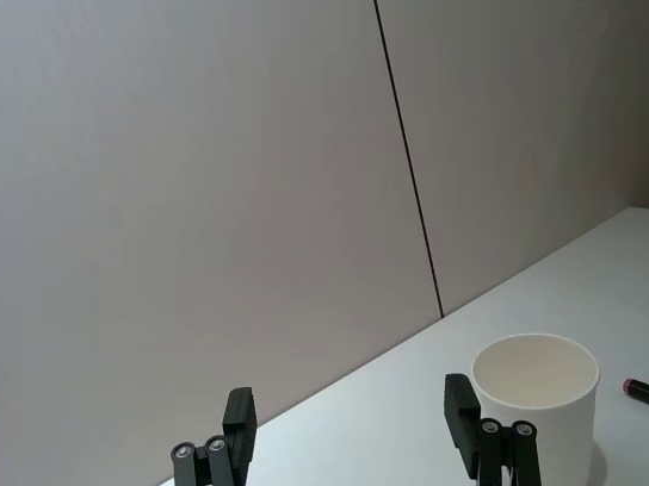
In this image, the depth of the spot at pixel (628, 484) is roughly 0.351 metres.
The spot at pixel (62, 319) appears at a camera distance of 0.412 metres.
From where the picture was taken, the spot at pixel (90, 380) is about 0.433 metres away.
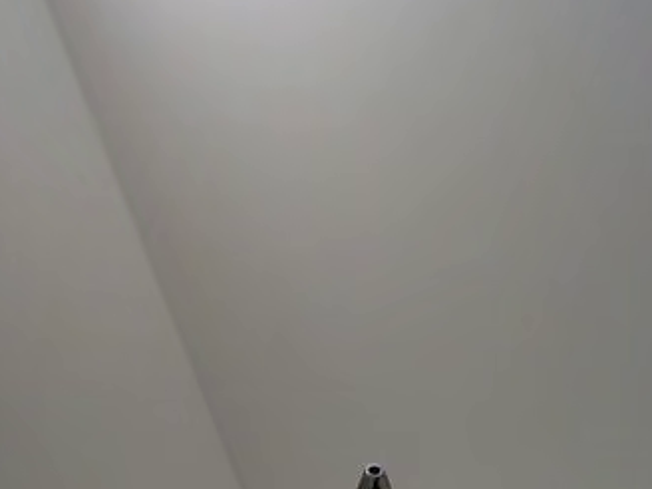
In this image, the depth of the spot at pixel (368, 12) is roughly 0.610 metres.
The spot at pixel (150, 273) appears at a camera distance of 0.897 metres.
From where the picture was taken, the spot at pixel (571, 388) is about 0.570 metres away.
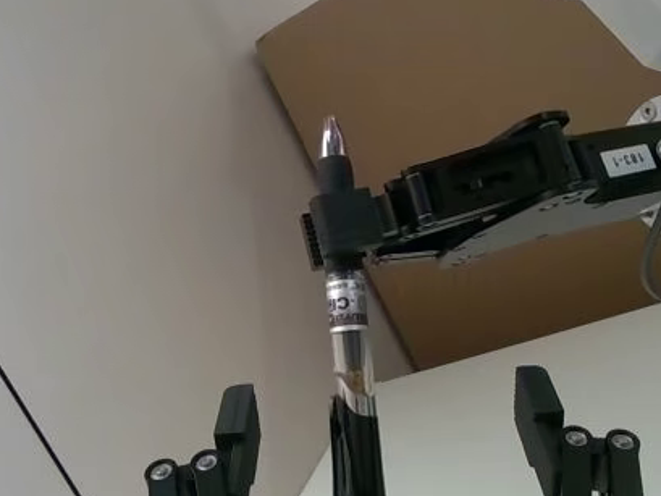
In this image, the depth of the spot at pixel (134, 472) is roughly 0.568 metres.
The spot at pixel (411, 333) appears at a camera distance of 0.953 metres.
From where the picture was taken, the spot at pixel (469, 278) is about 0.885 metres away.
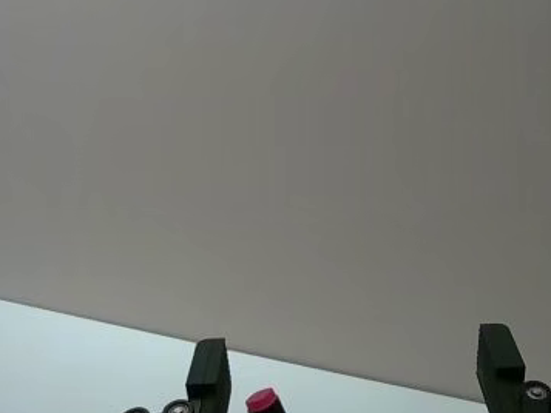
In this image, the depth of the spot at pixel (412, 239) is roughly 0.459 metres.
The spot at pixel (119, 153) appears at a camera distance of 0.579 metres.
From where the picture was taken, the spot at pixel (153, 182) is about 0.572 metres away.
